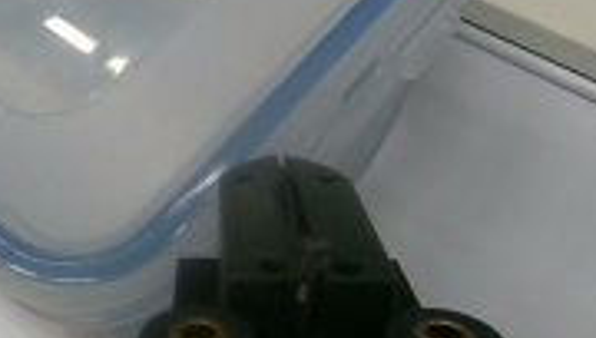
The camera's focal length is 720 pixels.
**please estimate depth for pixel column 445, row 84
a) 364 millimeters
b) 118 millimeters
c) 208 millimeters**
c

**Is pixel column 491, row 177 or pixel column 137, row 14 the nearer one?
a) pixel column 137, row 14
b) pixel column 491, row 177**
a

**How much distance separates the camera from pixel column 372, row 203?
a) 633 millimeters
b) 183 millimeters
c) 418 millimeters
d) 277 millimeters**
b

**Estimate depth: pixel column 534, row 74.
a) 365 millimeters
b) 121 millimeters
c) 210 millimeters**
c

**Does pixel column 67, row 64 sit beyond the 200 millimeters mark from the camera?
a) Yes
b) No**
b

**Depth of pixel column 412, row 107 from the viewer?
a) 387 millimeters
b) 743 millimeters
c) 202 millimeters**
c

